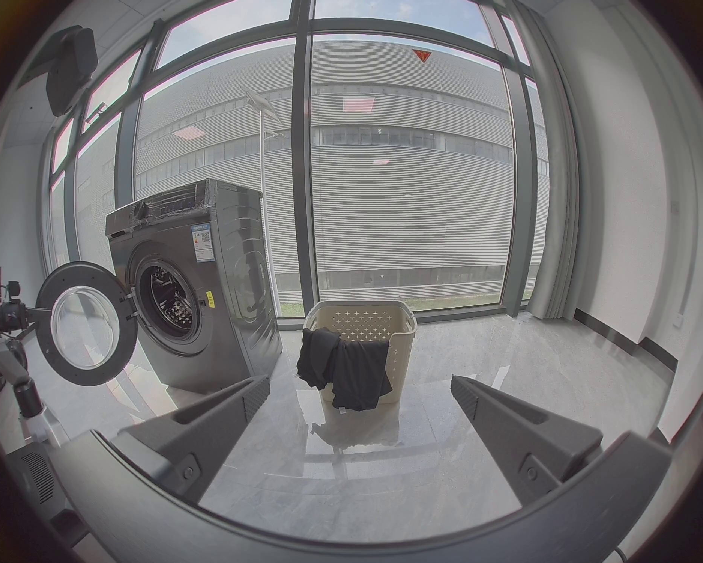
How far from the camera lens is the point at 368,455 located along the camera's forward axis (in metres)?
0.50

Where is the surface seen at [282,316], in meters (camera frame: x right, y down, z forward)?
(-0.474, 0.239, 1.287)

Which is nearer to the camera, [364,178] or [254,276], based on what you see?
[254,276]

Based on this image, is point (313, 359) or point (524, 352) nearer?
point (313, 359)

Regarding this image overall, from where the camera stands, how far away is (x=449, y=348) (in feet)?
3.28

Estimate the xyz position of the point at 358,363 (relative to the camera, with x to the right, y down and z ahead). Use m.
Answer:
(0.021, 0.254, 0.581)

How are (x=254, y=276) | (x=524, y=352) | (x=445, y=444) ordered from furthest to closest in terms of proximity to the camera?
(x=524, y=352) → (x=254, y=276) → (x=445, y=444)

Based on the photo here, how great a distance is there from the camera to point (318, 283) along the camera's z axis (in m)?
1.23

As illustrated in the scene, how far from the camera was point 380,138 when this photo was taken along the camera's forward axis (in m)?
0.96

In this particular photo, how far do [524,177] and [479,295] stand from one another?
931 mm

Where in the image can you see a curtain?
(554, 216)

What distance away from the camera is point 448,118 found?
913mm

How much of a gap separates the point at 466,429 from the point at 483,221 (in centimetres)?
123.7

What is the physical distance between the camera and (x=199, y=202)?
0.44m

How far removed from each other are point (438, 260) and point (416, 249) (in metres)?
0.17

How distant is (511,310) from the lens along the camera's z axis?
1242 millimetres

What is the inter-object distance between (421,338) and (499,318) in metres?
0.71

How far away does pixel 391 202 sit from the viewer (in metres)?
1.09
